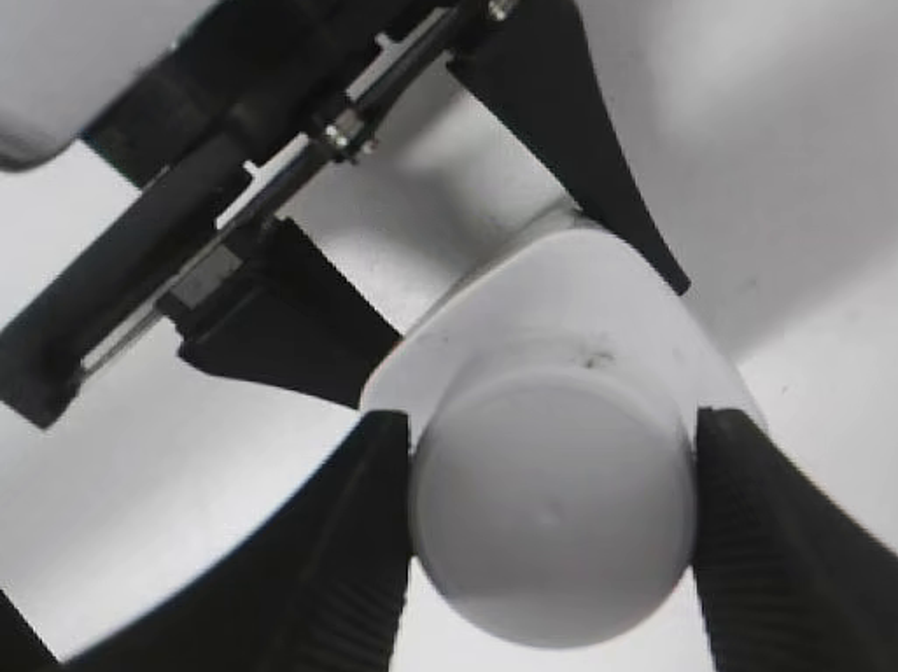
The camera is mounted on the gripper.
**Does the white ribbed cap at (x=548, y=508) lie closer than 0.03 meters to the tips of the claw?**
yes

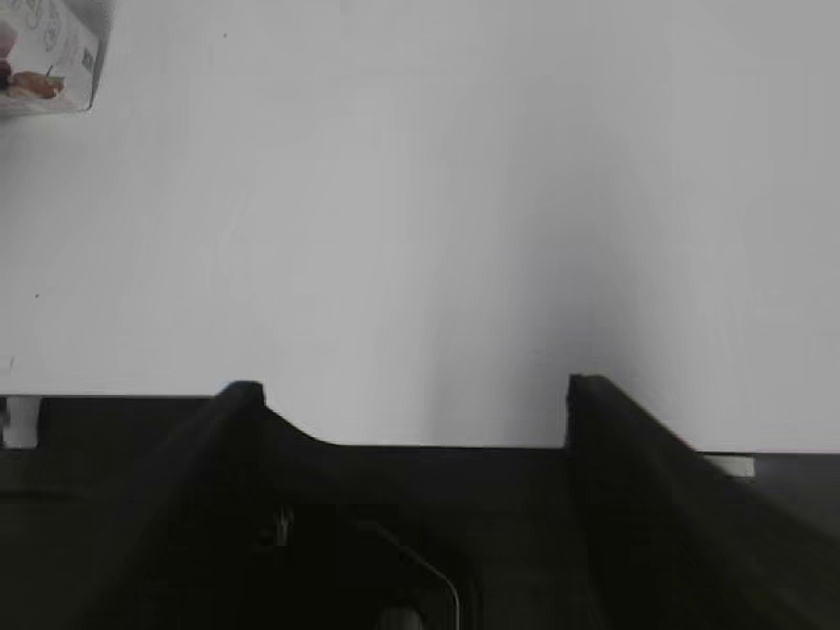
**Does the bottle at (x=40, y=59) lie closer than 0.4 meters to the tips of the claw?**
yes

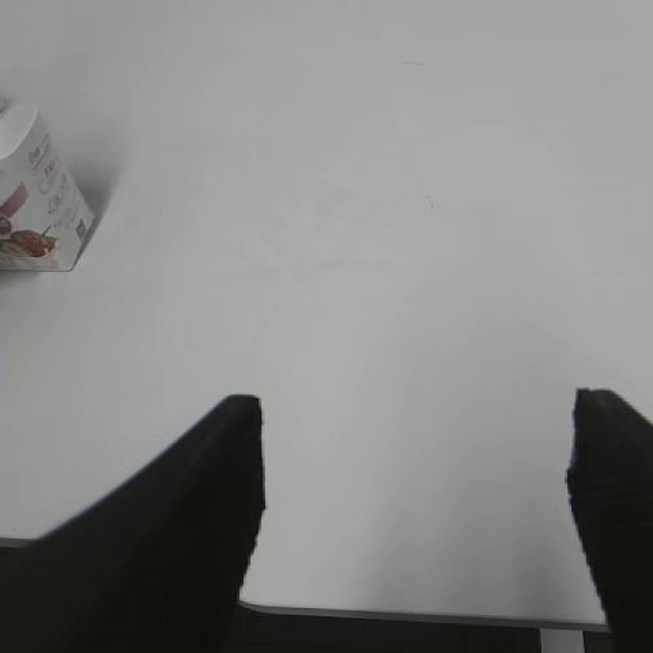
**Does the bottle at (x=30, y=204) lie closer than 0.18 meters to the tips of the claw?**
no

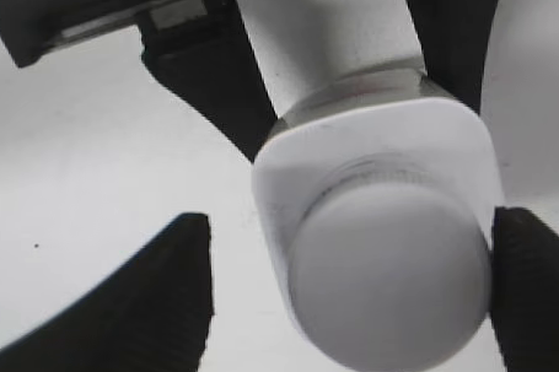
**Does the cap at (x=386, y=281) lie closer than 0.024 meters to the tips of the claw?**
yes

